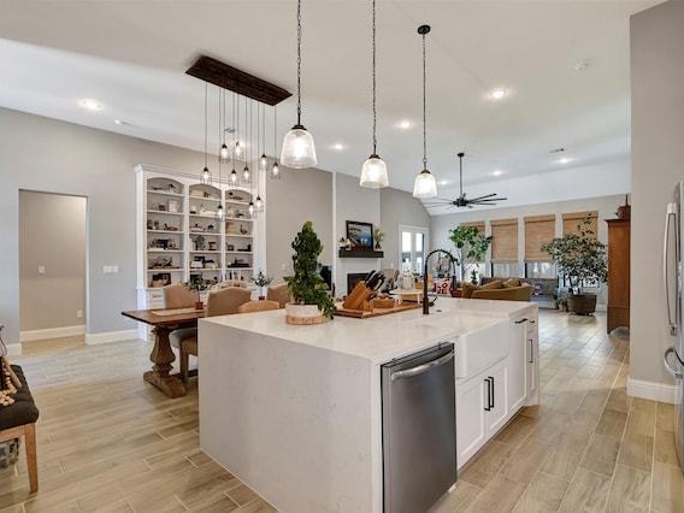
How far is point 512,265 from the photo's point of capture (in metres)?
10.1

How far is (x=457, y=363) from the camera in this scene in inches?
71.3

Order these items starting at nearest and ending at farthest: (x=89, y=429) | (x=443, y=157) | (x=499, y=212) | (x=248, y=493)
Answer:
1. (x=248, y=493)
2. (x=89, y=429)
3. (x=443, y=157)
4. (x=499, y=212)

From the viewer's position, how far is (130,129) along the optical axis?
558 cm

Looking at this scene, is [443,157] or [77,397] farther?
[443,157]

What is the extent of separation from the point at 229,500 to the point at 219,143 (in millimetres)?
5634

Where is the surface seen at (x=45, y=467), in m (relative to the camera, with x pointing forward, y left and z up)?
(2.23, 1.80, -1.29)

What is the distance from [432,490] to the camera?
5.35 ft

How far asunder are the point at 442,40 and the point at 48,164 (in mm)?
5537

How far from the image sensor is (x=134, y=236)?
5993 millimetres

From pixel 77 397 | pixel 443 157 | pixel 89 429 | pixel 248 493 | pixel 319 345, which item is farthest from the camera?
pixel 443 157

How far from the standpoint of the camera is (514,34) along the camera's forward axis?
10.4ft

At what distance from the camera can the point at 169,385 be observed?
3376mm

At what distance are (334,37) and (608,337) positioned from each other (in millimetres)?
5689

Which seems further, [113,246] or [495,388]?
[113,246]

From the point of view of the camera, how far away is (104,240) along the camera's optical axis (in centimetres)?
569

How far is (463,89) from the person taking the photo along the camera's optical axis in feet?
13.9

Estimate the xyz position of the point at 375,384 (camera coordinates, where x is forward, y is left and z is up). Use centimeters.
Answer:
(137, -13, -49)

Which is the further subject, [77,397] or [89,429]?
[77,397]

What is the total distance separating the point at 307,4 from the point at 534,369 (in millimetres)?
3421

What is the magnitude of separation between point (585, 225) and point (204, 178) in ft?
29.5

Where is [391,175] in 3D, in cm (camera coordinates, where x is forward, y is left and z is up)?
(848, -121, 195)

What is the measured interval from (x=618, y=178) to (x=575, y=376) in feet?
21.7
